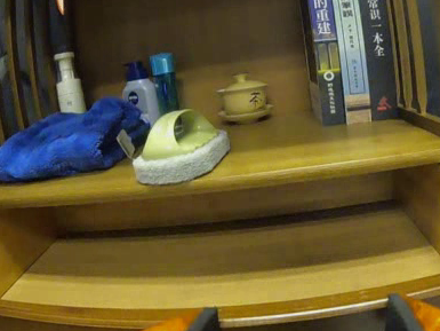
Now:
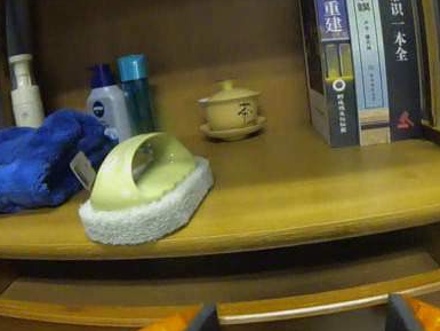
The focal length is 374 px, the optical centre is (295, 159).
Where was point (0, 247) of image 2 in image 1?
[61, 197]
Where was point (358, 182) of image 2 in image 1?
[342, 144]
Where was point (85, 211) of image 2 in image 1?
[137, 162]
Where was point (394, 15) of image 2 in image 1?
[373, 19]
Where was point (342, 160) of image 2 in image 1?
[332, 134]
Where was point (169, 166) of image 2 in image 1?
[198, 134]
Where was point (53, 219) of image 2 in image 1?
[104, 176]
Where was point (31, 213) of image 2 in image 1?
[85, 174]
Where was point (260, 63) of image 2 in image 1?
[268, 60]
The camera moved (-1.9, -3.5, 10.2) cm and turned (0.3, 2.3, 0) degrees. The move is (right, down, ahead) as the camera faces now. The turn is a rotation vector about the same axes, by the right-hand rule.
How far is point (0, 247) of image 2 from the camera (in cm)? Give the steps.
In image 1: (61, 197)
Lens distortion: too large to triangulate
Estimated depth ≈ 21.9 cm
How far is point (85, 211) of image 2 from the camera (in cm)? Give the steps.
In image 1: (137, 162)
Lens distortion: too large to triangulate
Estimated depth ≈ 22.1 cm
